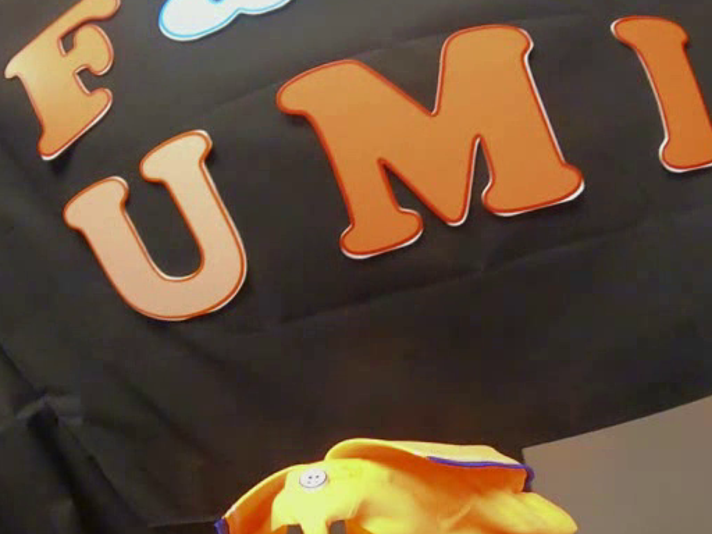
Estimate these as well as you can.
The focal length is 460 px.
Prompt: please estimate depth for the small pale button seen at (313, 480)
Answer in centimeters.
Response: The small pale button seen at (313, 480) sits about 13.5 cm away.

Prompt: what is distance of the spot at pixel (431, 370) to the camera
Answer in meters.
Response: Roughly 0.714 m from the viewpoint.

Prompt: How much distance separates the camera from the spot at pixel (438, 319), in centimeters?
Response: It's 68.5 cm away.

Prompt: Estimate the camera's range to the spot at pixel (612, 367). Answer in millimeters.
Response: Close to 682 mm.

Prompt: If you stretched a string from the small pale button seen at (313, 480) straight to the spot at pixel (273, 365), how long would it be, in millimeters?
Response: They're about 628 mm apart.

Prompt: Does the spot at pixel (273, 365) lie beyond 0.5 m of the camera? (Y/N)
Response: Y

